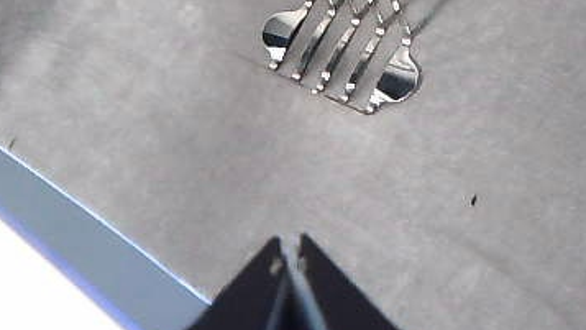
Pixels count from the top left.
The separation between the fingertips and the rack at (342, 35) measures 0.357 meters.
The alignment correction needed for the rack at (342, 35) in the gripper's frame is 0.033 meters right and 0.052 meters down.
